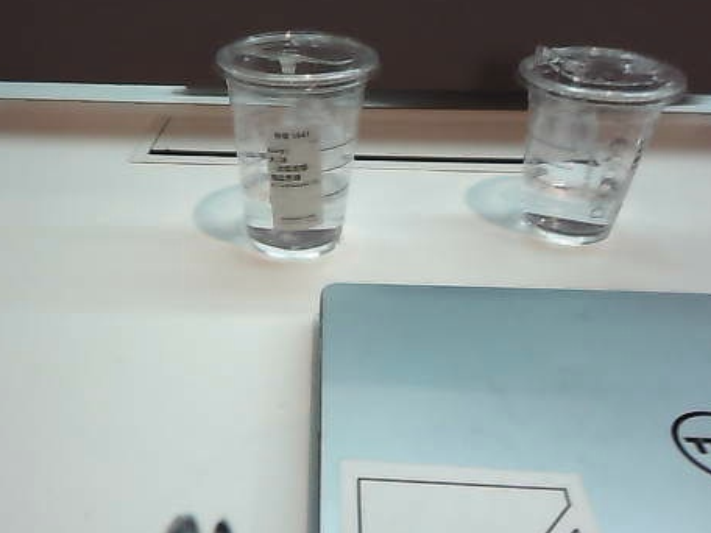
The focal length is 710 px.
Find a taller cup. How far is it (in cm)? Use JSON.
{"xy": [295, 83], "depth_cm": 38.7}
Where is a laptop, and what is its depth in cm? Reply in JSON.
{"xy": [624, 391], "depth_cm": 31.3}
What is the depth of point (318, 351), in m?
0.370
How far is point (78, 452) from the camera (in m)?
0.310
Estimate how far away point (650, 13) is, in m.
0.628
